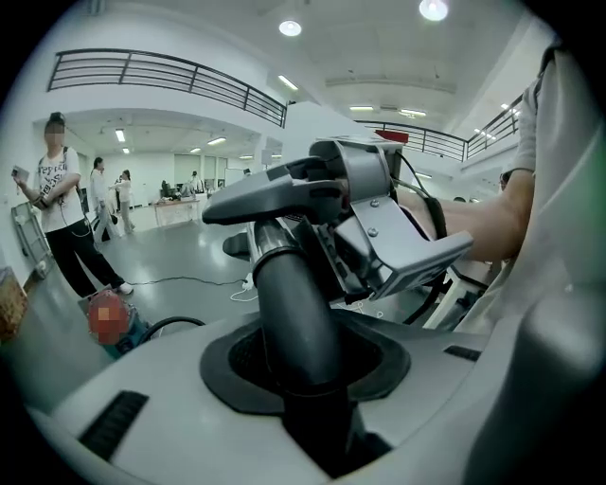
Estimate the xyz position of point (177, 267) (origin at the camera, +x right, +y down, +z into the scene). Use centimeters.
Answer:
(-147.9, 33.5, 134.4)

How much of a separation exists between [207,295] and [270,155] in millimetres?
3629

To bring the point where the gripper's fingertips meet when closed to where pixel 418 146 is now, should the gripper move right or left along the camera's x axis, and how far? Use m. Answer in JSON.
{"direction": "right", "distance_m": 3.900}

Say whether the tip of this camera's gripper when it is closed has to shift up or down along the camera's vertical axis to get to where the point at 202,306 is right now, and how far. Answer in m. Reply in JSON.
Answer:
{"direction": "down", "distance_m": 0.513}

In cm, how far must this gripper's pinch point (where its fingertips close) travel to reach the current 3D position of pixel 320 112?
489.8

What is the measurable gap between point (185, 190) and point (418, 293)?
4.84 m

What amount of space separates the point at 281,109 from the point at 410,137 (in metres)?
4.53

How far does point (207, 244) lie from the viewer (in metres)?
1.97

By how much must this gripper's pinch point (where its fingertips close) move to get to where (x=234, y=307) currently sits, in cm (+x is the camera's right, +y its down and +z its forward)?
(-58.8, 51.9, 95.5)

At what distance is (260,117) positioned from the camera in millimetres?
3232

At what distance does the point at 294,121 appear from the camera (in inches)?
149.73

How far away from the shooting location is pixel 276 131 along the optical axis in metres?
3.87

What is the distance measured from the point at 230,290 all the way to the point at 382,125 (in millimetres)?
6423

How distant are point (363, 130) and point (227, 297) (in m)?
4.32

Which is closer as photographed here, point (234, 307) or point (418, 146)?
point (234, 307)

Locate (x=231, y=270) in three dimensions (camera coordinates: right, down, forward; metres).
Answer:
(-0.824, 0.359, 1.516)

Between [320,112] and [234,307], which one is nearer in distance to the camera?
[234,307]

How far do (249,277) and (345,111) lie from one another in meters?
8.83

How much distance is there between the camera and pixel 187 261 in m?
1.48

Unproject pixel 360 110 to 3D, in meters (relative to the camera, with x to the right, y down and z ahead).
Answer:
(2.936, -6.697, 5.648)

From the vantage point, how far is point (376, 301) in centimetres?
134.1

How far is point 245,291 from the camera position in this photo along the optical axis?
1.26 meters

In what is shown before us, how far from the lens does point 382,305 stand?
4.244 feet

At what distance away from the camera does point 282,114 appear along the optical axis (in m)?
3.94
